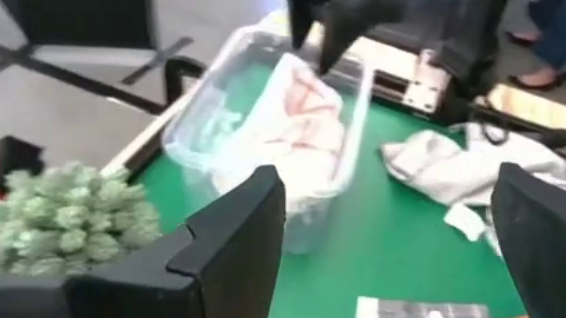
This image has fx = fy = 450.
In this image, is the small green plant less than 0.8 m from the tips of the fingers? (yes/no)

yes

